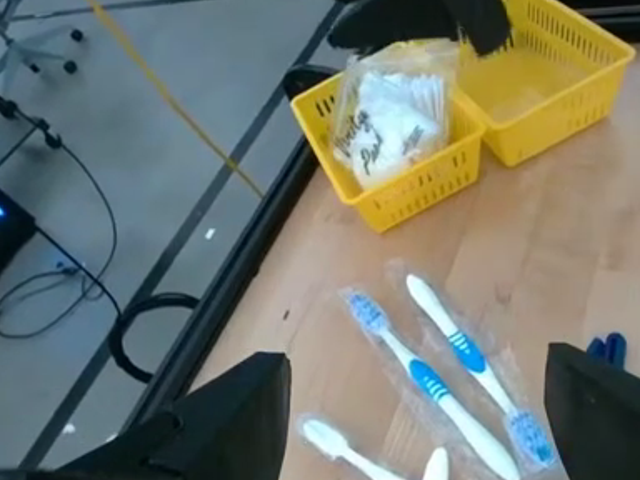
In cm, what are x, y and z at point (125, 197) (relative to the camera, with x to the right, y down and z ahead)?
(-75.4, -16.4, 219.0)

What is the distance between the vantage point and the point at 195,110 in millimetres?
2388

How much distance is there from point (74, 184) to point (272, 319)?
2.255 meters

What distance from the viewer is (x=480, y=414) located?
0.301m

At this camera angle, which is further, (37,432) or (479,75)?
(37,432)

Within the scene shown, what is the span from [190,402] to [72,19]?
165.56 inches

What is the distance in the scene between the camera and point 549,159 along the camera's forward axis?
39.9 centimetres

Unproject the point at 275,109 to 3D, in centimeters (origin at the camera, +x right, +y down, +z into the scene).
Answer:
(-16.6, -50.7, 214.9)

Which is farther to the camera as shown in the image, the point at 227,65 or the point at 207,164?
the point at 227,65

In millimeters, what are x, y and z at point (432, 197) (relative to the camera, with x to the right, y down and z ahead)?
(87, -32, 411)

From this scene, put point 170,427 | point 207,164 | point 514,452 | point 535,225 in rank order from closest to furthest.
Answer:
point 170,427, point 514,452, point 535,225, point 207,164

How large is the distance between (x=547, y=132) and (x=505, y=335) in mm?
159

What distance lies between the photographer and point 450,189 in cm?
41.0

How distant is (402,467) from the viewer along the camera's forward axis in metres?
0.303

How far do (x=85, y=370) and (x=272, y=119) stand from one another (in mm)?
1102

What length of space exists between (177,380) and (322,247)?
0.487 ft

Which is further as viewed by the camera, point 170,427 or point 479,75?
point 479,75

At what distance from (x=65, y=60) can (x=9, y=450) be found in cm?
234.3

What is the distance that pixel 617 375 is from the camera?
0.084 metres

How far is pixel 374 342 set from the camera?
0.357 meters

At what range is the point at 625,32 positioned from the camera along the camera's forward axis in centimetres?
43.7

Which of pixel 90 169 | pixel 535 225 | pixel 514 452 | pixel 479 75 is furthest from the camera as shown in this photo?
pixel 90 169

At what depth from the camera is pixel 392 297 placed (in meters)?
0.380
